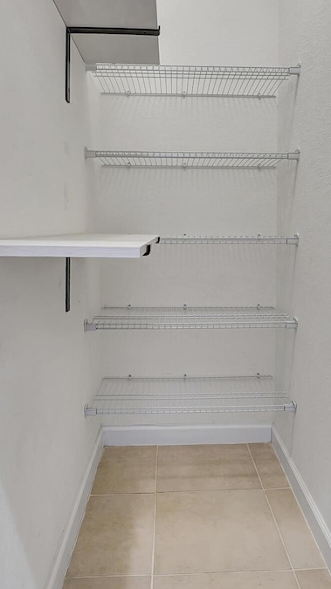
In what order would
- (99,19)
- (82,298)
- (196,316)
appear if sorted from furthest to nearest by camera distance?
(196,316)
(82,298)
(99,19)

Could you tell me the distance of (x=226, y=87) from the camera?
81.8 inches

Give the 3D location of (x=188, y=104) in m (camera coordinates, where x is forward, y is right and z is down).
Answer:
(2.08, 0.11, -0.94)

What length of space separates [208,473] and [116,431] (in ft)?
1.66

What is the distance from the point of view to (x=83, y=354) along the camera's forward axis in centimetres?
192

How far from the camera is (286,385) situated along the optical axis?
6.84 feet

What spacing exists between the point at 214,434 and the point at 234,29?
2.03m

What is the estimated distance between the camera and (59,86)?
1.41 m

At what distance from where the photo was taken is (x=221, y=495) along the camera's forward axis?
1989mm

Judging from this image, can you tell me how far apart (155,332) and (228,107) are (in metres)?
1.18

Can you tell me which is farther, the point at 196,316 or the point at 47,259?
the point at 196,316

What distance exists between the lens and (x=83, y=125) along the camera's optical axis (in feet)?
5.94

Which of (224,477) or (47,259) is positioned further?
(224,477)

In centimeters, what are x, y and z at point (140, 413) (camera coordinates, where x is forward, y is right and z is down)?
(209, -11, 51)

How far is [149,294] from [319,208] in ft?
3.33

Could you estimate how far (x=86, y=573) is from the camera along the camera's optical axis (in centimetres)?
162

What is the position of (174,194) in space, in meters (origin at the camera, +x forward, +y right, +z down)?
(2.17, 0.04, -0.50)

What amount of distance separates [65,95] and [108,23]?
0.92 ft

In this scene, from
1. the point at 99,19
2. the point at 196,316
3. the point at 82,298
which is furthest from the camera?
the point at 196,316

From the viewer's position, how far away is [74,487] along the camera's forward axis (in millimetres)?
1773

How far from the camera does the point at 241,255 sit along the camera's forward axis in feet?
7.33

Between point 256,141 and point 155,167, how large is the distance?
1.70 ft

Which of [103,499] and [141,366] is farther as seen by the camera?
[141,366]
